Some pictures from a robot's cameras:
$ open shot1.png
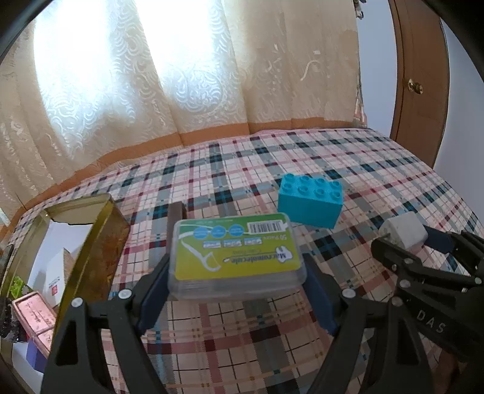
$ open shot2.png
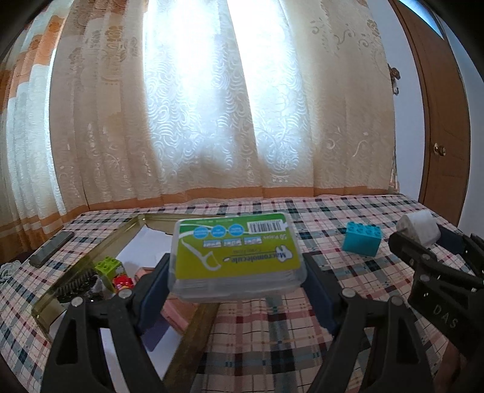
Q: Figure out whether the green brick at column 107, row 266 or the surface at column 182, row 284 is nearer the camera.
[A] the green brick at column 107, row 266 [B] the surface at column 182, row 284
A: [B]
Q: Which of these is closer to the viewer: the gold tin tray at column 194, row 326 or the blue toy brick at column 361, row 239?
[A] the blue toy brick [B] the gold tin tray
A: [B]
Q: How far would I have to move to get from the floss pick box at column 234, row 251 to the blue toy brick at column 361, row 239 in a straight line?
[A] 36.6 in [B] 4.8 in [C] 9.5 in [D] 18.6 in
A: [C]
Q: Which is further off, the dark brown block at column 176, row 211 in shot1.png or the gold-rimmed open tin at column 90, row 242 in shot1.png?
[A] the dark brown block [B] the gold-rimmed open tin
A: [A]
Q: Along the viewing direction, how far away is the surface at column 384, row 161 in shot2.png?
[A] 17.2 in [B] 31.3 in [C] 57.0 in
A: [A]
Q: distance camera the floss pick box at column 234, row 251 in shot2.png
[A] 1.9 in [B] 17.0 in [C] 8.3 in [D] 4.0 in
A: [D]
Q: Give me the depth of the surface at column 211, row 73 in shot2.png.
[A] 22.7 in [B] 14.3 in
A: [B]
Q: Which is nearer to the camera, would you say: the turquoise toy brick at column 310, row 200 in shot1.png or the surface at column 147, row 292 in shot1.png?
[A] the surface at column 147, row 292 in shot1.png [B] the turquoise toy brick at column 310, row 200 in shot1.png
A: [A]
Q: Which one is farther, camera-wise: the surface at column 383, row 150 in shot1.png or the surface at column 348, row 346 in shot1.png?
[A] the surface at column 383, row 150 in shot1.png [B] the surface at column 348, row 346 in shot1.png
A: [A]
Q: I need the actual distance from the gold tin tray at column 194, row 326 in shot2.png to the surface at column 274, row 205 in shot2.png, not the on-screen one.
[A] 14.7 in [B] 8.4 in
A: [A]
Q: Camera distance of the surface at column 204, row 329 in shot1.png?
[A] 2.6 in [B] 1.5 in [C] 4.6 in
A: [C]
